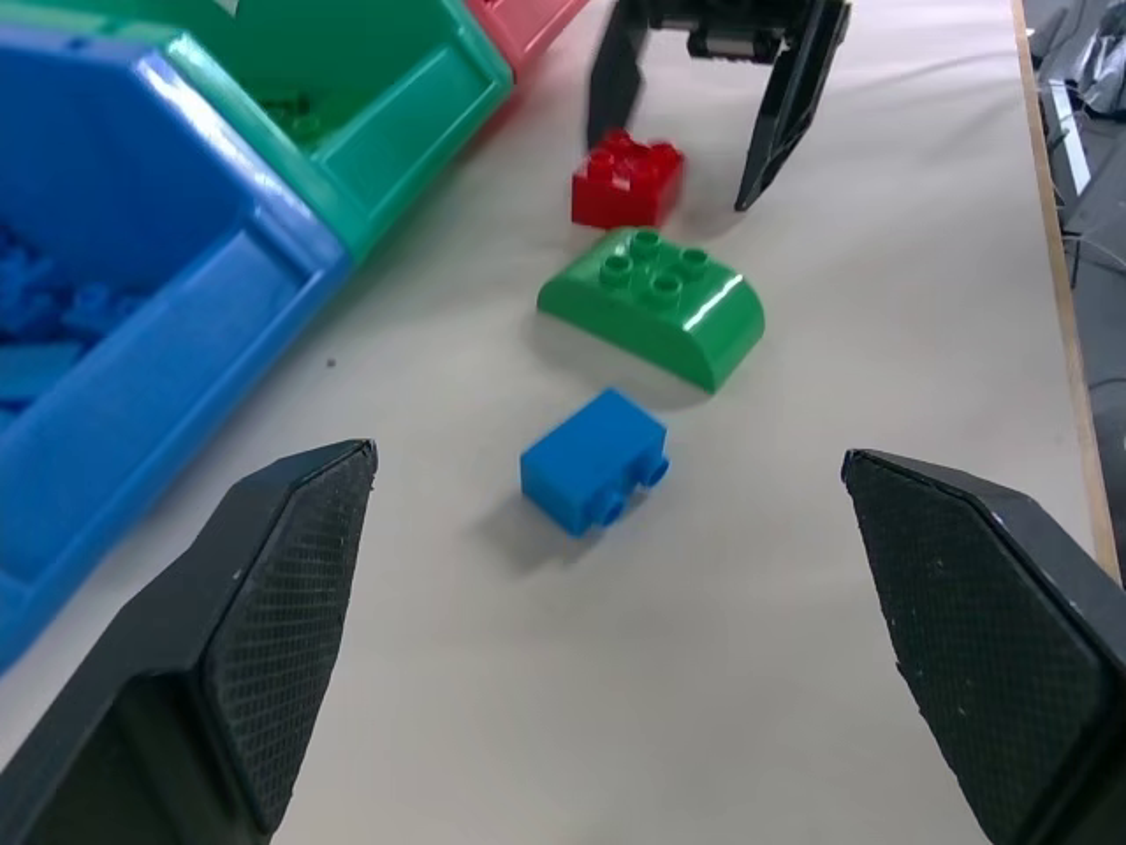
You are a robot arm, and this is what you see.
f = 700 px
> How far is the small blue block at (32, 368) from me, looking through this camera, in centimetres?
18.6 cm
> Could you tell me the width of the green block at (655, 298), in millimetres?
34 mm
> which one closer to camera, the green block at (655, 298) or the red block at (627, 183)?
the green block
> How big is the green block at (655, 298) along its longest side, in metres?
0.058 m
